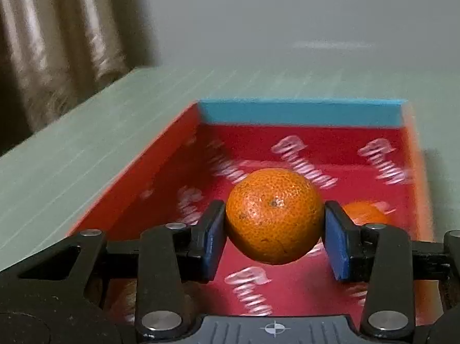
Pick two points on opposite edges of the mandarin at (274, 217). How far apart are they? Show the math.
Actual size ≈ 3.8 cm
Edge pixels: (274, 168), (274, 264)
Size in the image = 264 - 168 = 96 px
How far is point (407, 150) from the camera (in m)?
0.259
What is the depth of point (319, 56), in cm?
58.8
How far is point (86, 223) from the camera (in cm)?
19.0
